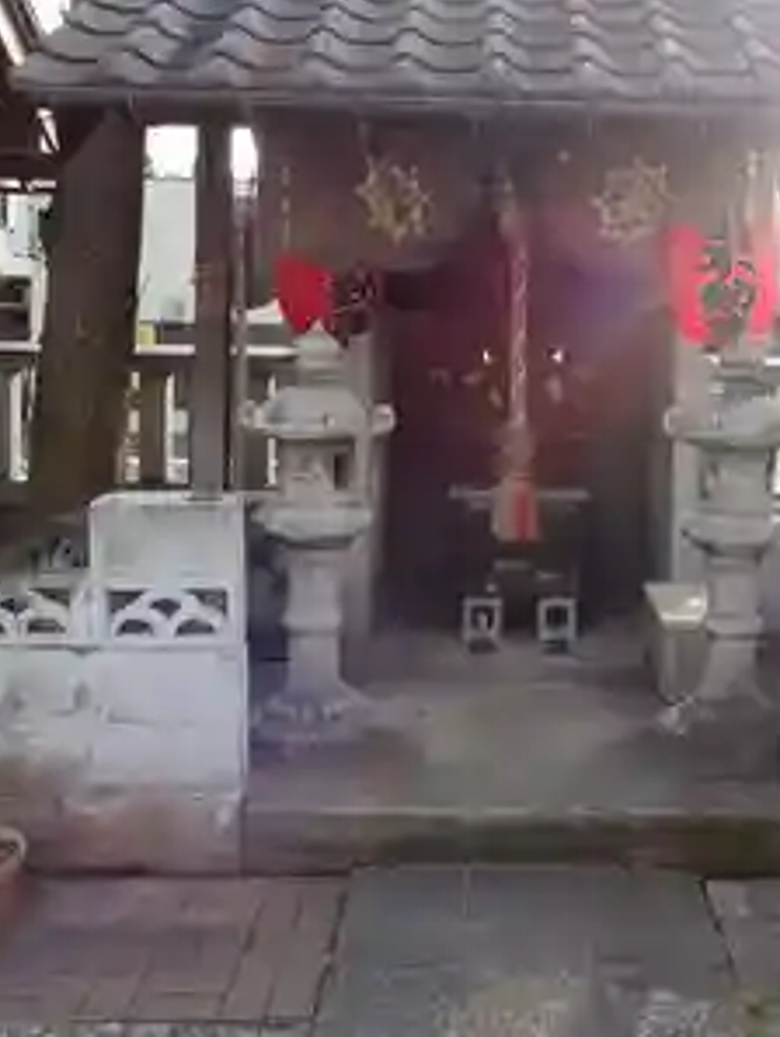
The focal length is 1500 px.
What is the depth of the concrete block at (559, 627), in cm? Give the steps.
Edge pixels: (556, 595), (556, 652)
Real span ~ 33.3 cm
Span in pixels = 652 - 595 = 57 px
Distance = focal length * real span / span in pixels = 1500 * 33.3 / 57 = 876.3 cm
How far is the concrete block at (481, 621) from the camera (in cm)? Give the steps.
Edge pixels: (481, 593), (481, 650)
Real span ~ 33.7 cm
Span in pixels = 650 - 593 = 57 px
Distance = focal length * real span / span in pixels = 1500 * 33.7 / 57 = 886.8 cm
